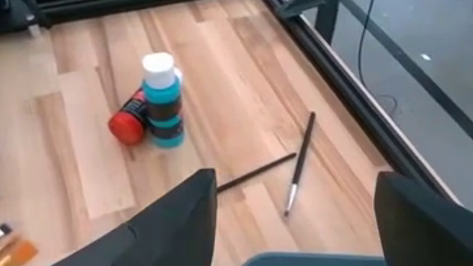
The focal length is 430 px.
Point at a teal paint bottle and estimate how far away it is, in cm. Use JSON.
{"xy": [160, 83], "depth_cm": 36.9}
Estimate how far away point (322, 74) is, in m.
0.519
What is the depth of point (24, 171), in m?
0.398
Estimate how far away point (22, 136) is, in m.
0.424
